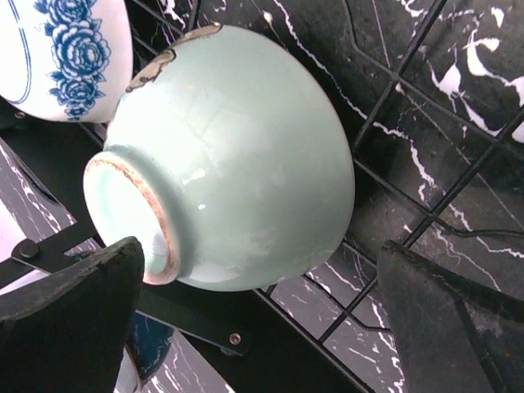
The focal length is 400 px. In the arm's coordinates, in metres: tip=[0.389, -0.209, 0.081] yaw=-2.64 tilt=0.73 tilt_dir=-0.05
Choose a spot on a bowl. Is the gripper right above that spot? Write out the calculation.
Bowl: pixel (33, 28)
Spot straight below the gripper: (259, 244)
Offset right in the image: about -0.125 m
Offset up in the image: about 0.066 m
Image right, in the arm's axes = (cos(yaw), sin(yaw)) = (cos(-2.64), sin(-2.64)) = (-0.877, -0.481)
Image up, in the arm's axes = (-sin(yaw), cos(yaw)) = (0.481, -0.877)
Move = offset right * image right + offset up * image up = -0.125 * (-0.877, -0.481) + 0.066 * (0.481, -0.877) = (0.141, 0.002) m
New position = tip + move = (0.389, -0.209) + (0.141, 0.002) = (0.530, -0.207) m
Distance to move = sqrt(0.141^2 + 0.002^2) = 0.141 m
Lined up (within 0.02 m)? 0.141 >= 0.02, so no
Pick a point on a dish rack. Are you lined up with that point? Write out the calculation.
Dish rack: pixel (236, 325)
Spot straight below the gripper: (259, 244)
Offset right in the image: about -0.024 m
Offset up in the image: about -0.069 m
Image right, in the arm's axes = (cos(yaw), sin(yaw)) = (cos(-2.64), sin(-2.64)) = (-0.877, -0.481)
Image up, in the arm's axes = (-sin(yaw), cos(yaw)) = (0.481, -0.877)
Move = offset right * image right + offset up * image up = -0.024 * (-0.877, -0.481) + (-0.069) * (0.481, -0.877) = (-0.012, 0.072) m
New position = tip + move = (0.389, -0.209) + (-0.012, 0.072) = (0.377, -0.137) m
Distance to move = sqrt((-0.012)^2 + 0.072^2) = 0.073 m
Lined up (within 0.02 m)? 0.073 >= 0.02, so no
